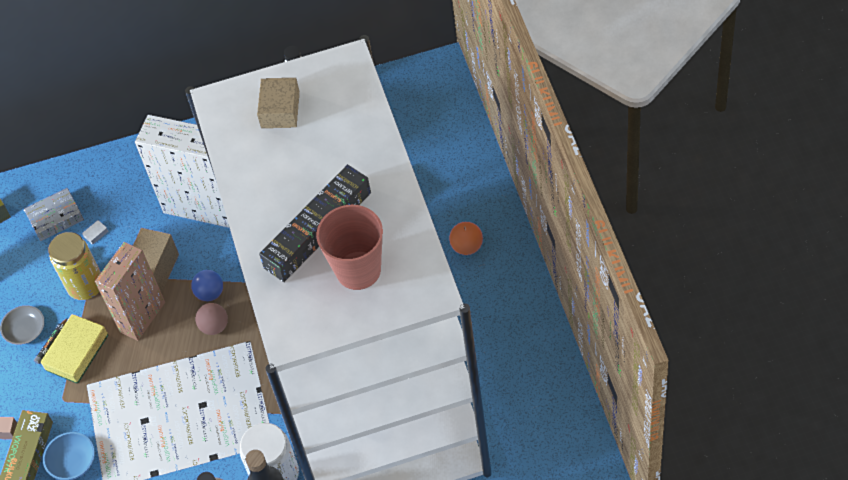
the ball at (207, 285) camera depth = 298 centimeters.
the jar at (74, 265) depth value = 295 centimeters.
point (828, 45) vs the box at (180, 170) farther = Point (828, 45).
the jar at (74, 265)–the box at (180, 170) distance = 25 centimeters.
direct distance point (296, 33)–the ball at (207, 285) = 61 centimeters.
point (222, 314) depth estimate = 295 centimeters.
point (807, 154)/point (141, 293) farther from lens = Point (807, 154).
point (428, 467) camera distance = 279 centimeters.
